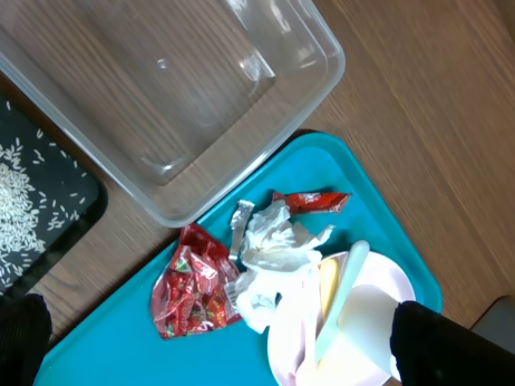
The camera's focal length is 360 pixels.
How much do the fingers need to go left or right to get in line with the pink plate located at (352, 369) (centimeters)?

Right by 15.5cm.

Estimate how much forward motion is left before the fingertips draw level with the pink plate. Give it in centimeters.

21.6cm.

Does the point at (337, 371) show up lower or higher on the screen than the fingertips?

Lower.

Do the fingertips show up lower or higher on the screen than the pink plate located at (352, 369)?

Higher.

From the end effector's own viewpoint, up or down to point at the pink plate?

Down.

